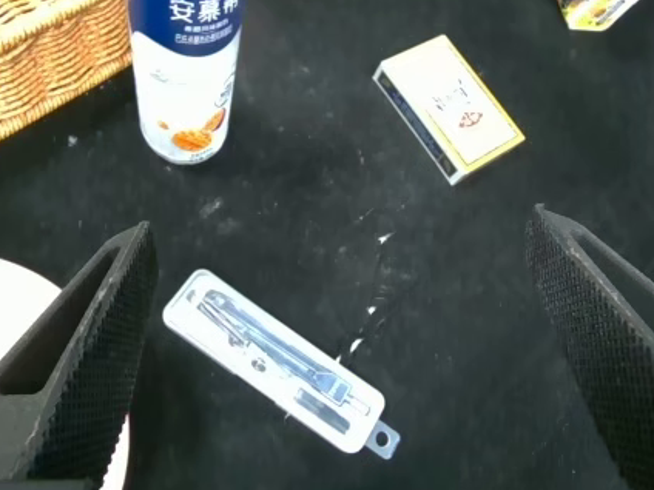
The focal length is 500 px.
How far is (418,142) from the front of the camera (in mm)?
349

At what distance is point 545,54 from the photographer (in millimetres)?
413

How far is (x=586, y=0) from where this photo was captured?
16.09 inches

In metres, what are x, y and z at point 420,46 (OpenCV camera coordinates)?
(0.066, -0.141, 0.358)

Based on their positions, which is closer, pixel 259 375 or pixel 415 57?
pixel 259 375

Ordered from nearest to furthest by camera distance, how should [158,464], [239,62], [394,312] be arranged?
1. [158,464]
2. [394,312]
3. [239,62]

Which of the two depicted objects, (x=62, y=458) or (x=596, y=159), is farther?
(x=596, y=159)

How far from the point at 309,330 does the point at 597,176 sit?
255 mm

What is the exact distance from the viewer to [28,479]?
0.060 metres

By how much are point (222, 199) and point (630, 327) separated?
0.242m

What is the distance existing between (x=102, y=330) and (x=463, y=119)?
1.009ft

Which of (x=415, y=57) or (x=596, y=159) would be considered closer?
(x=415, y=57)

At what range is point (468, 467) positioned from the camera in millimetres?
280

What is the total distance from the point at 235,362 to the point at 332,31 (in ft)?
0.809

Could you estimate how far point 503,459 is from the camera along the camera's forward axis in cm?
28.7

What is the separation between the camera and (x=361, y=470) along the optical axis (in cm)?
26.3

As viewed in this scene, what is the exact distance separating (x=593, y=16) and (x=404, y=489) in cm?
39.8

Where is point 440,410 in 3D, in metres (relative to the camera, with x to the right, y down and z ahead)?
(0.064, 0.095, 0.287)

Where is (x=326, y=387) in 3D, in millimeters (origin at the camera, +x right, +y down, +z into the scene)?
(-1, 75, 263)

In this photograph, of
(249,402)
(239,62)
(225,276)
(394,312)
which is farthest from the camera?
(239,62)

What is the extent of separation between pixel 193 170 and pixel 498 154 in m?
0.202

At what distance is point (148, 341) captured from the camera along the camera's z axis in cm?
25.6

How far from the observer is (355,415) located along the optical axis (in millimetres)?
261
